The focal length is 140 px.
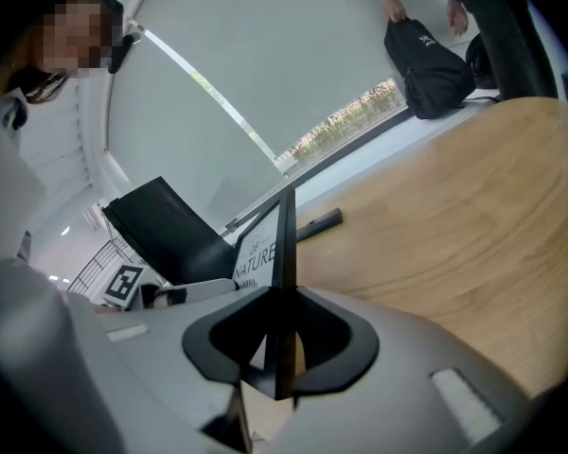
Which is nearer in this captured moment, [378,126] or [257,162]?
[378,126]

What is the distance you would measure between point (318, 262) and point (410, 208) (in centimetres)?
17.1

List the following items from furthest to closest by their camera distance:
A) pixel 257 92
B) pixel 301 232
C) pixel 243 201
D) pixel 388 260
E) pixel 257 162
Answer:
pixel 243 201
pixel 257 162
pixel 257 92
pixel 301 232
pixel 388 260

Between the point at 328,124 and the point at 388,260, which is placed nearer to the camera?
the point at 388,260

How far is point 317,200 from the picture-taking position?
2.000 feet

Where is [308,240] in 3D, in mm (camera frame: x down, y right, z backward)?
(30, 52, -306)

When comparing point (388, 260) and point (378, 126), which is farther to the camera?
point (378, 126)

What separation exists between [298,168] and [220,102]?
61.0 centimetres

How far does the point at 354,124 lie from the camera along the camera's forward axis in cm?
60.1

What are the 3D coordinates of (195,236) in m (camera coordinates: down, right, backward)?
(0.062, -0.511, -0.750)

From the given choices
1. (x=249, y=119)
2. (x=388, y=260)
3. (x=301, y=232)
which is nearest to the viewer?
(x=388, y=260)

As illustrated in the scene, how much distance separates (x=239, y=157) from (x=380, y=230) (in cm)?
87.1

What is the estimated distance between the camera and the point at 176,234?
669mm

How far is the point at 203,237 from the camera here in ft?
2.560

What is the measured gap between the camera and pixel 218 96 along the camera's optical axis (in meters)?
0.578

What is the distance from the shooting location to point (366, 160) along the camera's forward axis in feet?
1.712

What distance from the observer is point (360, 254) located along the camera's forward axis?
194 mm

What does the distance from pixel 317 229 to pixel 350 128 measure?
680 mm

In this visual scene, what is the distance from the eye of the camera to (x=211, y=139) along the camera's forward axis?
76.4 cm

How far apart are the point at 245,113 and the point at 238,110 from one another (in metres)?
0.053

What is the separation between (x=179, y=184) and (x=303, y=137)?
1136mm

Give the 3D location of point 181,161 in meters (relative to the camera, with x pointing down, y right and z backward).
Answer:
(-0.514, -0.816, -0.920)

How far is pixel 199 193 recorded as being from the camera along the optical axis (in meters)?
1.094
